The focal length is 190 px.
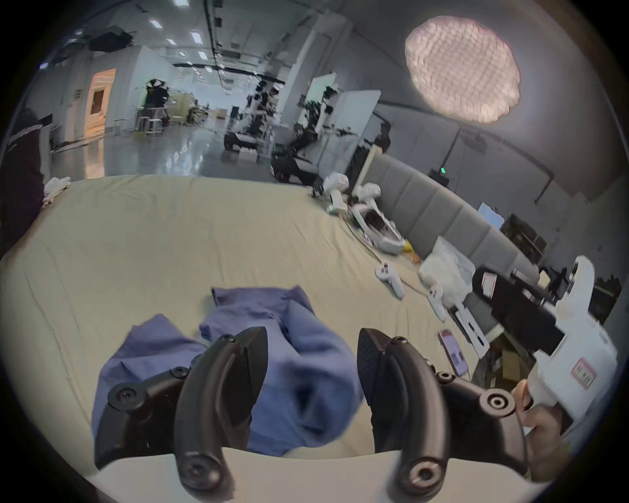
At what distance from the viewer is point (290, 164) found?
7.651 feet

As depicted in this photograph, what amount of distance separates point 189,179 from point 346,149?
2543mm

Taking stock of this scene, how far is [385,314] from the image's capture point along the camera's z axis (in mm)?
452

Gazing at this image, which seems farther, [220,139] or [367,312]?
[220,139]

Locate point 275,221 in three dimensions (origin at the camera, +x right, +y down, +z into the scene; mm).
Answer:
(-135, -106, 619)

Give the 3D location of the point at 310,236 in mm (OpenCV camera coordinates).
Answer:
(-16, -52, 618)

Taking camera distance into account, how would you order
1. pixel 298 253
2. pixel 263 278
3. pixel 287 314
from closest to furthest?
pixel 287 314, pixel 263 278, pixel 298 253

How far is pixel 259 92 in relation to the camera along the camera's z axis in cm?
252.4

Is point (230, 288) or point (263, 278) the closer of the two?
point (230, 288)

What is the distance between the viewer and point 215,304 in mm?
301

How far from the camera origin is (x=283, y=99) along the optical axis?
4.079 metres

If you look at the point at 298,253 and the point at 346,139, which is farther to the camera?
the point at 346,139

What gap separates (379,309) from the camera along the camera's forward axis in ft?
1.513

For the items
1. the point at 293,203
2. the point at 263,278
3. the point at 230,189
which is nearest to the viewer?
the point at 263,278

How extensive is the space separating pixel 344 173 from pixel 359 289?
2508mm

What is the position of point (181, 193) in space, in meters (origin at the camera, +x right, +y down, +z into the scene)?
(-0.490, -0.216, 0.543)

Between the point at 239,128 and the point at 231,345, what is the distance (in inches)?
159.68

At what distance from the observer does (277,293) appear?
1.174 feet

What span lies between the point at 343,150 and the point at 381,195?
2.080 metres

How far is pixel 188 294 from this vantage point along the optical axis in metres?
0.293

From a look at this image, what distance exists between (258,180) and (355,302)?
227.5 centimetres

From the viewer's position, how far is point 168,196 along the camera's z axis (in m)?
0.499

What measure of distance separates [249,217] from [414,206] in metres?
0.776
